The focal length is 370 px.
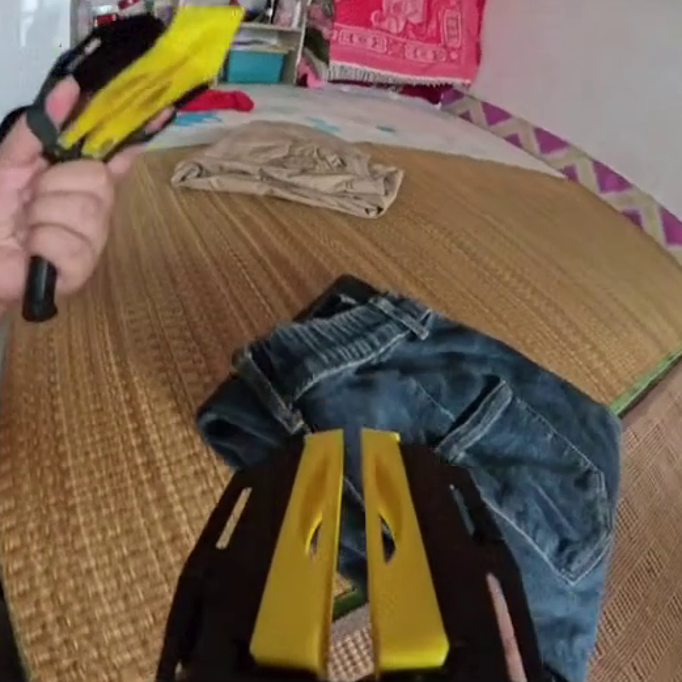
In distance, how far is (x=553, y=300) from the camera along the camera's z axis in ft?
2.159

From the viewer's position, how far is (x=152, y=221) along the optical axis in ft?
2.017

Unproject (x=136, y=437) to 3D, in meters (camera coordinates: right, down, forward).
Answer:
(-0.201, 0.085, 0.328)

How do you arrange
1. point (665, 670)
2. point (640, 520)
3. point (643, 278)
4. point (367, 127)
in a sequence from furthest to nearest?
point (367, 127)
point (643, 278)
point (640, 520)
point (665, 670)

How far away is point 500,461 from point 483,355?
0.133 meters

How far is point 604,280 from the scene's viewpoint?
82.2 centimetres

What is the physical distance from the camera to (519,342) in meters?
0.531

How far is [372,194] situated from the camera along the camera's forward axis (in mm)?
760

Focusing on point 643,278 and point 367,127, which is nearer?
point 643,278

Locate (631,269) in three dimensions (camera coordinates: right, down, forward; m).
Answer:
(0.905, -0.285, 0.986)

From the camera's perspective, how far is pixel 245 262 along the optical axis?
55.0 cm

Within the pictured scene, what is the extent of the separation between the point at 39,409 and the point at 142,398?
0.123m

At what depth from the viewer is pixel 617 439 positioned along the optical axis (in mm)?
383

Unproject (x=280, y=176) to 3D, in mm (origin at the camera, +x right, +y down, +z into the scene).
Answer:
(-120, -334, 730)

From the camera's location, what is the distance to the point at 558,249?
0.872 meters

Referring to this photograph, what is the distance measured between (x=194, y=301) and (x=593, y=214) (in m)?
1.558

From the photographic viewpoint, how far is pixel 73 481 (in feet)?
0.933

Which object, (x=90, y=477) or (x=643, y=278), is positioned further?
(x=643, y=278)

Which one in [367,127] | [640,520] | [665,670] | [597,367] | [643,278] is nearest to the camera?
[665,670]

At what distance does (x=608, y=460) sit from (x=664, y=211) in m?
1.782

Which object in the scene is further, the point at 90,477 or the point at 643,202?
the point at 643,202

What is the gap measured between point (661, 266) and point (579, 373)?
3.867 ft

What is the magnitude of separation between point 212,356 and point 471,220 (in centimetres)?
68.7
